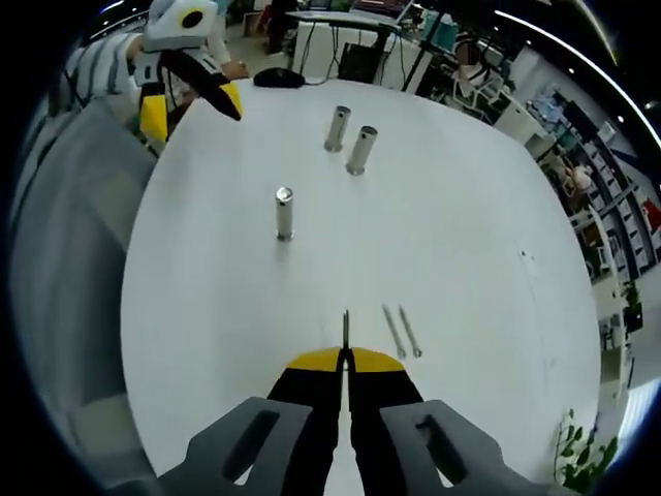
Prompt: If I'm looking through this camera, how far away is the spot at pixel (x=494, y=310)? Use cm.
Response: Approximately 23.2 cm

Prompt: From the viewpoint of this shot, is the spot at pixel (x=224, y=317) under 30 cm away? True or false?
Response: True

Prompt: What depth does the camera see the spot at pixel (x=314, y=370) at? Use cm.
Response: Approximately 8.2 cm

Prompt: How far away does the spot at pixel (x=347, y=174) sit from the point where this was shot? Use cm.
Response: Approximately 26.7 cm

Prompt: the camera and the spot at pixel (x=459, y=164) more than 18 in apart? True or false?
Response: False

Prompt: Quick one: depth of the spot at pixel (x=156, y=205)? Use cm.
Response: Approximately 19.2 cm

